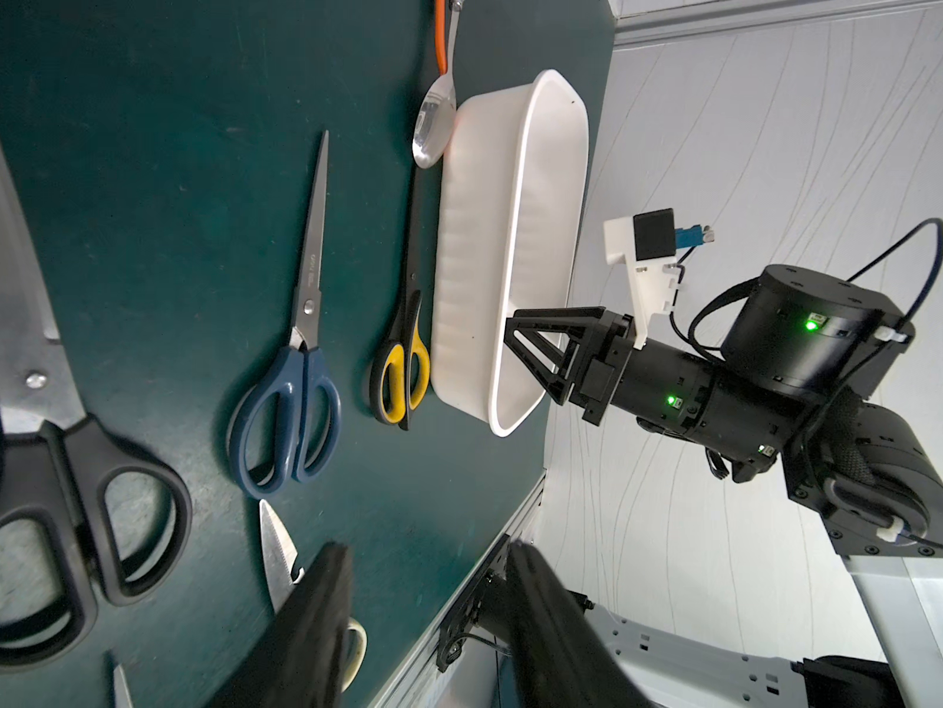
the on-screen vertical direction for getting the spoon at column 439, row 104 to the blue scissors at column 297, row 374 is down
The horizontal direction the blue scissors at column 297, row 374 must move in the image to reach the spoon at column 439, row 104 is right.
From the camera's view, the hand is located, with respect to the yellow-and-black scissors at column 396, row 392, on the right.
the on-screen vertical direction for getting the yellow-and-black scissors at column 396, row 392 to the spoon at column 439, row 104 is up
